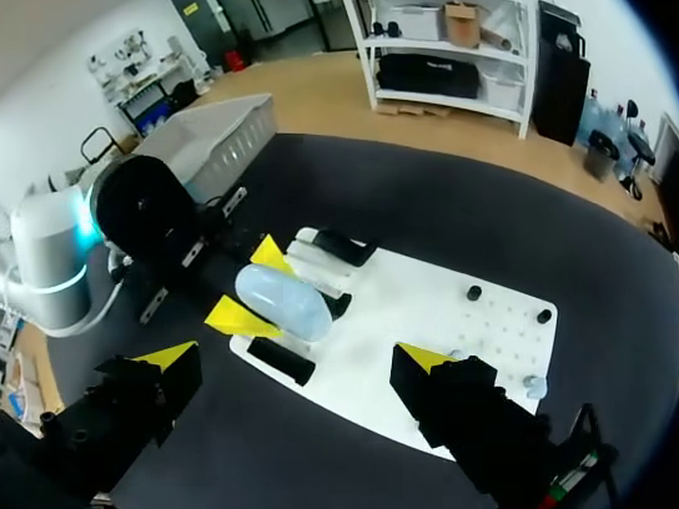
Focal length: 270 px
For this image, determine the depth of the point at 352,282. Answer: 25.3 centimeters
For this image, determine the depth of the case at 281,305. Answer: 12.0 centimeters
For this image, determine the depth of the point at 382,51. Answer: 160.0 centimeters
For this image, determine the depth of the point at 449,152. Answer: 139.5 centimeters
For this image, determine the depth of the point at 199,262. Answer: 17.9 centimeters
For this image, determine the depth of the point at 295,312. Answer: 11.9 centimeters
